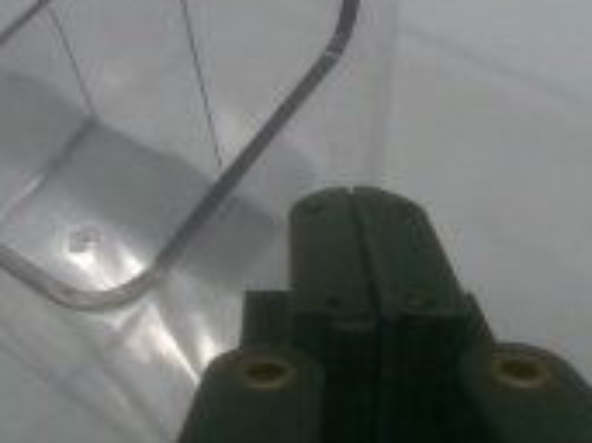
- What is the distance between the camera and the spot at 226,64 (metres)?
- 0.207 m
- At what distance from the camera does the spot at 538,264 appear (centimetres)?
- 17.1 cm
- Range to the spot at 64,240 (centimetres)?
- 18.0 cm
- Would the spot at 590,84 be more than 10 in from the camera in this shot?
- No
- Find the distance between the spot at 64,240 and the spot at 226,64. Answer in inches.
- 2.6 in
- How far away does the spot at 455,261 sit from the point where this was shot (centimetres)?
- 17.2 cm
